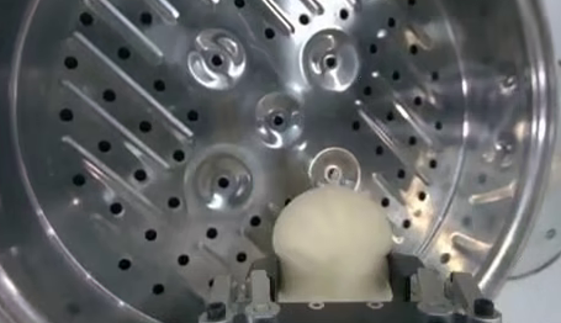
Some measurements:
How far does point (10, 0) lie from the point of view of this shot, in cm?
Point (10, 0) sits about 20.6 centimetres away.
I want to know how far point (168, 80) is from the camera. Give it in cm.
24.2 centimetres.
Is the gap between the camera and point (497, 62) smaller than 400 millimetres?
yes
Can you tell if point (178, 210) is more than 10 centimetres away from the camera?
yes
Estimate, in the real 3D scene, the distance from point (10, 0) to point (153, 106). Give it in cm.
Around 8.0 centimetres.
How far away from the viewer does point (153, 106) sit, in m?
Estimated at 0.241 metres.
